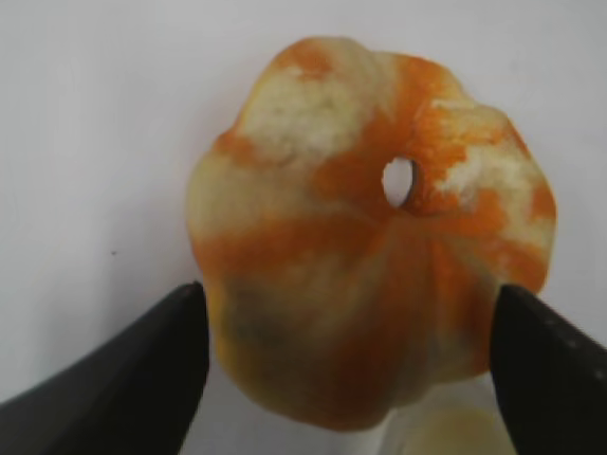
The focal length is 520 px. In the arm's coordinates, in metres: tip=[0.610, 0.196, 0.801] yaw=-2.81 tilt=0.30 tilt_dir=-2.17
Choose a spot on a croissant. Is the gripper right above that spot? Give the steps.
Croissant: at (370, 234)
Spot straight below the gripper: (351, 327)
Gap right in the image ≈ 0.003 m
Gap up in the image ≈ 0.023 m
Image right, in the arm's axes = (cos(yaw), sin(yaw)) = (cos(-2.81), sin(-2.81)) = (-0.946, -0.326)
Image up, in the arm's axes = (-sin(yaw), cos(yaw)) = (0.326, -0.946)
Move = gap right × image right + gap up × image up = 0.003 × (-0.946, -0.326) + 0.023 × (0.326, -0.946) = (0.005, -0.023) m
New position = tip + move = (0.610, 0.196) + (0.005, -0.023) = (0.615, 0.173) m
Length of the move = √(0.005² + (-0.023)²) = 0.024 m
Lined up (within 0.02 m)? 0.024 ≥ 0.02, so no
